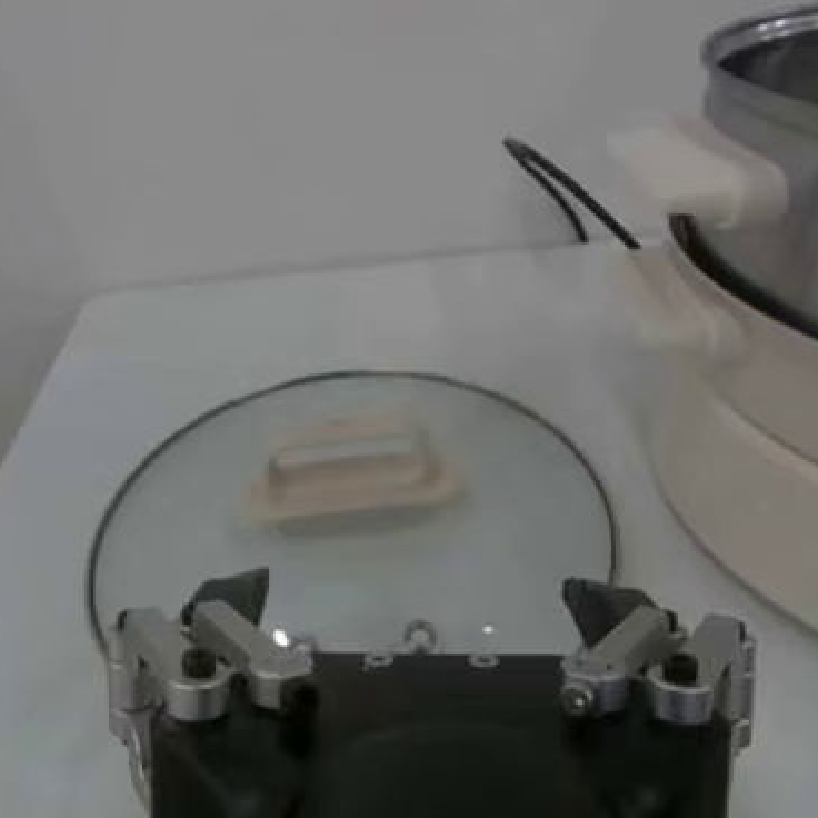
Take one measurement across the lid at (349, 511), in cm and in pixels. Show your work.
Physical size ≈ 27.4 cm
Edge pixels: (113, 507), (611, 516)
Size in the image = √((611 − 113)² + (516 − 507)²) = 498 px
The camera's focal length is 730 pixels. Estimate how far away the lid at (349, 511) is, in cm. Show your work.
Depth = focal length × physical size / size in the image = 730 × 27.4 / 498 = 40.2 cm
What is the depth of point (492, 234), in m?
0.64
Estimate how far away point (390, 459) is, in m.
0.36
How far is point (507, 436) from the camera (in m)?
0.44
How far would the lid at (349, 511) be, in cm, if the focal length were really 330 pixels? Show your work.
Depth = focal length × physical size / size in the image = 330 × 27.4 / 498 = 18.2 cm
